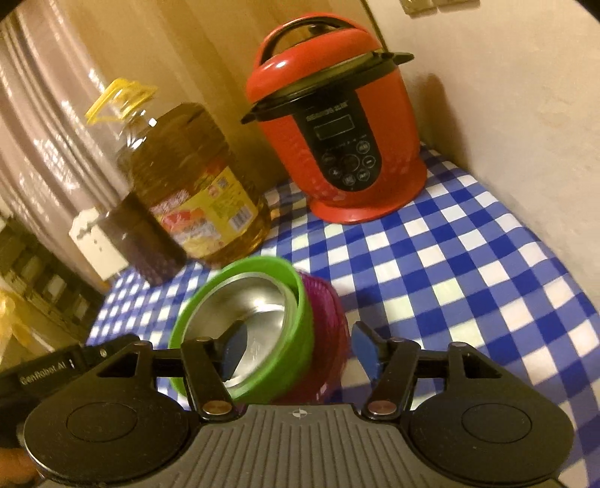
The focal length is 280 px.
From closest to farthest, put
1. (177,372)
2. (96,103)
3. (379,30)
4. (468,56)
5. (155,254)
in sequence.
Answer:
(177,372) < (468,56) < (96,103) < (379,30) < (155,254)

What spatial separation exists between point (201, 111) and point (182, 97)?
13.1 centimetres

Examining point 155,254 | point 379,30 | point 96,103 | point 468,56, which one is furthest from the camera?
point 155,254

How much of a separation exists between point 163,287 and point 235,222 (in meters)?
0.243

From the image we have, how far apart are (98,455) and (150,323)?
500mm

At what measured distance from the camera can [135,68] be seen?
1.238 feet

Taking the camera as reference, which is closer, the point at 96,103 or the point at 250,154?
the point at 96,103

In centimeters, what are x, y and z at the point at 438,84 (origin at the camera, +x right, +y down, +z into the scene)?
(20.7, -26.0, 31.9)

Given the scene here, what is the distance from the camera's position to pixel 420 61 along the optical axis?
12.83 inches

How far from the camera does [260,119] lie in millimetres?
330

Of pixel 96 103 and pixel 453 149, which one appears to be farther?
pixel 453 149

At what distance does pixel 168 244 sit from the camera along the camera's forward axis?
21.22 inches

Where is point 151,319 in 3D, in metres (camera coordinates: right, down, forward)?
(-0.280, 0.114, 0.470)

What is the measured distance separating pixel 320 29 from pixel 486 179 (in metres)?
0.333

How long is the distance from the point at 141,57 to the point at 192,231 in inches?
14.57

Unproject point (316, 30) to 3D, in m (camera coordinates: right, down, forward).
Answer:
(0.026, -0.347, 0.322)

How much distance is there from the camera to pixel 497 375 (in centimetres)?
6.3

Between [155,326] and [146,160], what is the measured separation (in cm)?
28.8

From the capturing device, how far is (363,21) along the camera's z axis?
1.213ft

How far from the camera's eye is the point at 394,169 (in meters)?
0.339

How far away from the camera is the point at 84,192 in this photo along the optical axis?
1.341 metres

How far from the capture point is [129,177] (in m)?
0.360

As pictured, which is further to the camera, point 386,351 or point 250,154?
point 250,154
